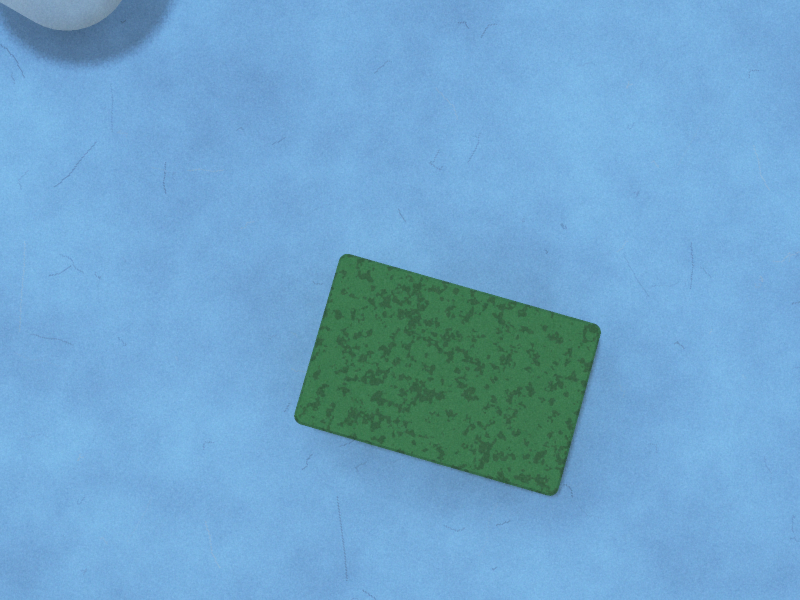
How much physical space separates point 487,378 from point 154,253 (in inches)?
5.82

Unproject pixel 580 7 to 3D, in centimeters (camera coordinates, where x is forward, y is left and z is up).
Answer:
(42.8, -7.6, 12.3)

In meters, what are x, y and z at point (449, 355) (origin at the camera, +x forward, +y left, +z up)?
(0.385, -0.019, -0.021)

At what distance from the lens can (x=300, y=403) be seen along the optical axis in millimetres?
384

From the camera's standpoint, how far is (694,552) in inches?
16.26

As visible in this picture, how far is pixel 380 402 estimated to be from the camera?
1.259ft

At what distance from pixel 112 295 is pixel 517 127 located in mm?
181

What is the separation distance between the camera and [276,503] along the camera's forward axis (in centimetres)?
41.5

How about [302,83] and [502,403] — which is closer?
[502,403]

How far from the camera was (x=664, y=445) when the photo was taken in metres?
0.42

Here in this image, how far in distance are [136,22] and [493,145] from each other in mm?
158

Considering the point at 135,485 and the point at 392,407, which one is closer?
the point at 392,407

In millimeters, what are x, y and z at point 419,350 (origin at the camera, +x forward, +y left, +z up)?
(385, -7, -19)

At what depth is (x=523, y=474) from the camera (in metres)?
0.38

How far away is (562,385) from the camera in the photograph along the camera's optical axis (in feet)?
1.26

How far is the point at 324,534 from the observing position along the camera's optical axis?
414 millimetres

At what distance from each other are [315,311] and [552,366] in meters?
0.10

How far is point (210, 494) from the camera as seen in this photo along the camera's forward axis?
1.361ft

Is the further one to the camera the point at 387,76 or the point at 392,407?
the point at 387,76

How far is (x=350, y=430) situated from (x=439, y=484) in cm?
5.4

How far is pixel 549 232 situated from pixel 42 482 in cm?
23.1
